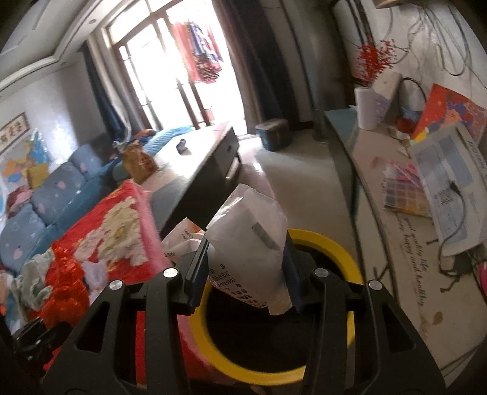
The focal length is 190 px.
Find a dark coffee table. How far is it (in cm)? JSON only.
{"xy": [207, 161], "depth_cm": 103.1}
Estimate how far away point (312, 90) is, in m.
1.422
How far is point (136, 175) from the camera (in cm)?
104.0
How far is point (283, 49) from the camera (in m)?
1.411
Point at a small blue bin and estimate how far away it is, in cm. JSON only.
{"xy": [272, 133], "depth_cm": 166.8}
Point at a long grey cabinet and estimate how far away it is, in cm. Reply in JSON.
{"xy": [396, 212], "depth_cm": 34.2}
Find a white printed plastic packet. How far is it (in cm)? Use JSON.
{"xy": [253, 240], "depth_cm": 8.8}
